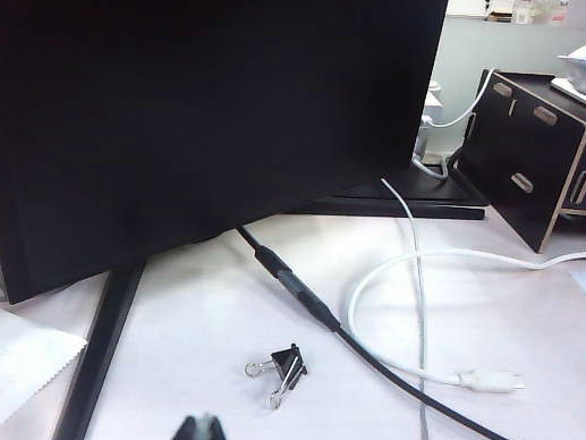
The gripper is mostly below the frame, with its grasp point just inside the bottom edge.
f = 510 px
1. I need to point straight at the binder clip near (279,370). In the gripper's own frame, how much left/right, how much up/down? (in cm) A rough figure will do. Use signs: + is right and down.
+2, +14
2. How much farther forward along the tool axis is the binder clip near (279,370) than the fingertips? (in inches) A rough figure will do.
6
